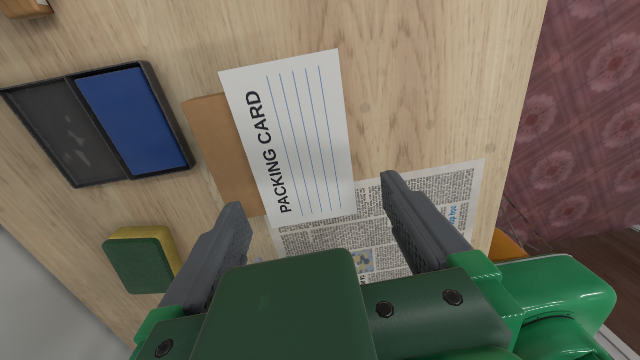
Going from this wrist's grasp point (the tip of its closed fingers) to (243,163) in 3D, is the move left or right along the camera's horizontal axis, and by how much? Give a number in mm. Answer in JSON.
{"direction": "left", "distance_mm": 54}

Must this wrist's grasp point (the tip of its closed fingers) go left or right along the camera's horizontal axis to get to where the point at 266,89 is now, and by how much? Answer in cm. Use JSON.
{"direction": "left", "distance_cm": 3.0}

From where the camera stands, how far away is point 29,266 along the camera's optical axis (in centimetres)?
31.9

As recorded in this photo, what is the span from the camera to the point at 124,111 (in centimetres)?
22.8

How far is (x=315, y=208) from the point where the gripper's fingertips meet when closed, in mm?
42

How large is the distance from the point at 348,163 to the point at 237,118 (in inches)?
3.39

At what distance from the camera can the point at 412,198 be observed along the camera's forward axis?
0.116 m

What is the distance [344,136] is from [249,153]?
0.071m

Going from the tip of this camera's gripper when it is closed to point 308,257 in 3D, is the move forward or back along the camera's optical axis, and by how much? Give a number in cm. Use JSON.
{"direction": "back", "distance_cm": 10.4}

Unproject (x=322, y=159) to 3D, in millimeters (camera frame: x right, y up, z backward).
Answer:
(2, 16, -178)

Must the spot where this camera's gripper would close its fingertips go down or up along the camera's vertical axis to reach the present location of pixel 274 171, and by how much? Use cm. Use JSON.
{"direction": "up", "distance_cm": 2.2}

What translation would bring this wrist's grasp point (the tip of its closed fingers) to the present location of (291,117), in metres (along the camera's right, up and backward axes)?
(-0.015, 0.059, -0.004)

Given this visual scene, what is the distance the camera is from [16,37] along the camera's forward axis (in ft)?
0.679

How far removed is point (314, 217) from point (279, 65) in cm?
12.0

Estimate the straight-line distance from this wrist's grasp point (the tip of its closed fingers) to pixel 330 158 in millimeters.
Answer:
40

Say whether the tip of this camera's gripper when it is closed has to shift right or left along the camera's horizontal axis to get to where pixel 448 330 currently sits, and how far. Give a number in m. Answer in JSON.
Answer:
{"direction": "right", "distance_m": 0.034}

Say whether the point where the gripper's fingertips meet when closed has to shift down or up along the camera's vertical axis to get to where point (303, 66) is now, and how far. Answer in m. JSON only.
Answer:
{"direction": "up", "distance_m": 0.087}

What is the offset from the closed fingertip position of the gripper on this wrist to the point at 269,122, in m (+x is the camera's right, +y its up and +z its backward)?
(-0.030, 0.056, -0.005)

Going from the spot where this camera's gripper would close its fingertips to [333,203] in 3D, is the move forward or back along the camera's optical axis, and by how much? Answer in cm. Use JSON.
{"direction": "forward", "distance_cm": 4.0}

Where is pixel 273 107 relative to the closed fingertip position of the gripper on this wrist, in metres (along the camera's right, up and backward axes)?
(-0.027, 0.065, 0.000)
